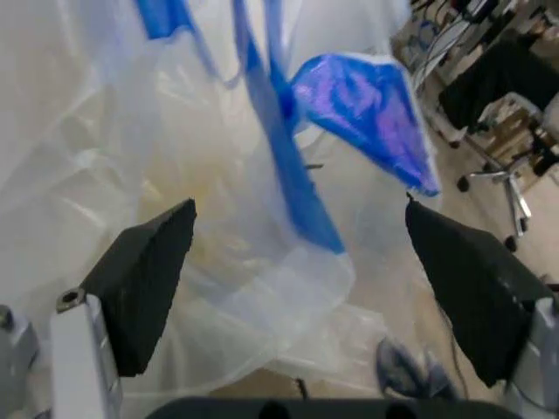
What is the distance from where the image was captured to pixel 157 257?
9.4 centimetres

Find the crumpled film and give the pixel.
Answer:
(262,263)

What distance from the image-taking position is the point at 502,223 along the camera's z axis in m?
1.876

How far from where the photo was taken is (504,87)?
1.566 metres
